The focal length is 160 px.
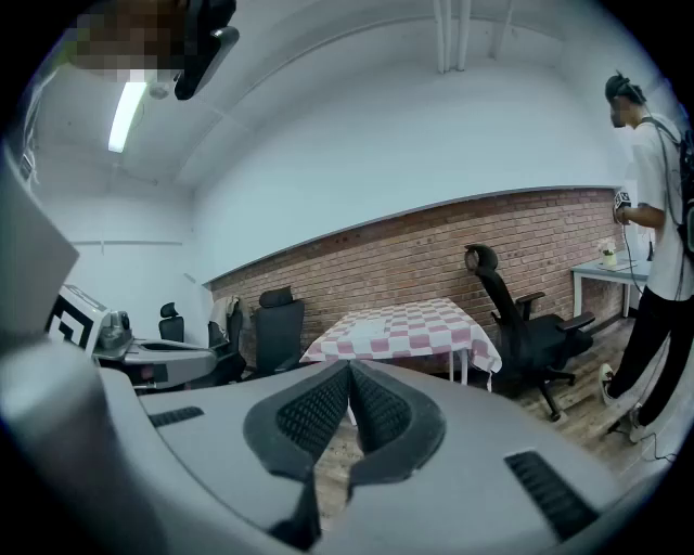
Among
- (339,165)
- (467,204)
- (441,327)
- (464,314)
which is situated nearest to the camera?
(441,327)

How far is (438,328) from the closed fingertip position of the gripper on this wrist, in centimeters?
70.3

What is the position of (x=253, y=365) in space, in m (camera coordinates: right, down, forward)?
(-1.309, 1.190, 1.889)

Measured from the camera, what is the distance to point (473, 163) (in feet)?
2.840

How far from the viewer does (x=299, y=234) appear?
1.359m

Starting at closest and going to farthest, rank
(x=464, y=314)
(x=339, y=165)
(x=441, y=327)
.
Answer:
1. (x=441, y=327)
2. (x=464, y=314)
3. (x=339, y=165)

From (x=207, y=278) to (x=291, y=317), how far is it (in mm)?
1743

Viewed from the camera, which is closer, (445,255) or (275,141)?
(445,255)

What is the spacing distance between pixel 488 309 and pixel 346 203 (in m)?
1.375

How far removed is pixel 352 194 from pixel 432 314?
1008 millimetres

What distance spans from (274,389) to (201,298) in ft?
9.949

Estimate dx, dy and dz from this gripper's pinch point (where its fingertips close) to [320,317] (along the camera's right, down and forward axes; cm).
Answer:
(-26.7, 31.2, 140.0)

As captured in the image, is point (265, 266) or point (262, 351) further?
point (265, 266)

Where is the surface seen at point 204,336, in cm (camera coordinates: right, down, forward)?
(-224.0, 90.0, 196.6)

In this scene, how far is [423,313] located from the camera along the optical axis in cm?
91.0

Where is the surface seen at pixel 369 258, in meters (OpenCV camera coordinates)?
(0.159, -0.160, 1.316)

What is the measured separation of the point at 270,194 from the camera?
1.440 m

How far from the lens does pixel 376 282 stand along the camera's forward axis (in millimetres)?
1309

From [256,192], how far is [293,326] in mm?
1442

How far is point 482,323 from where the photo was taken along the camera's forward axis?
1.053 meters

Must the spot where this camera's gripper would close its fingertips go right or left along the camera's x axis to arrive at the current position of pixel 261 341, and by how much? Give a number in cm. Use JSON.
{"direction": "left", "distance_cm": 75.0}

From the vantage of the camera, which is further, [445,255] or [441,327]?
[445,255]

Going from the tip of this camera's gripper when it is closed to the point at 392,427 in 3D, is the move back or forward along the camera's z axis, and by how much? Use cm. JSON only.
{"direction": "back", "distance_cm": 4.7}

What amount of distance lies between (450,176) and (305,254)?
135.6 centimetres

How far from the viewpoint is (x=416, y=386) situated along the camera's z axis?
6.9 centimetres

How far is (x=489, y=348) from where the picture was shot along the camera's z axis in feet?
1.683

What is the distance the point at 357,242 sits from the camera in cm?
133.7
